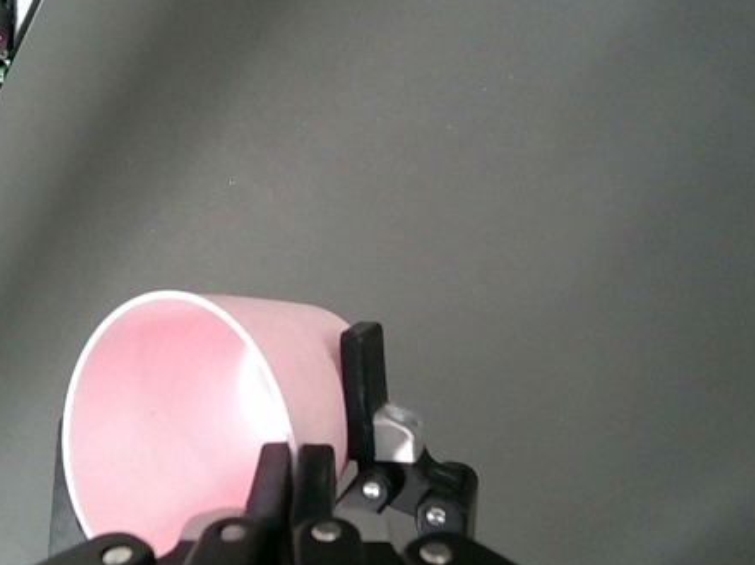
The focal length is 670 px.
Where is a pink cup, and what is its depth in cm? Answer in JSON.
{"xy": [187, 380], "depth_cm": 21.8}
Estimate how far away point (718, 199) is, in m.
0.535
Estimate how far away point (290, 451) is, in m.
0.157
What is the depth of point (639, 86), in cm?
52.2
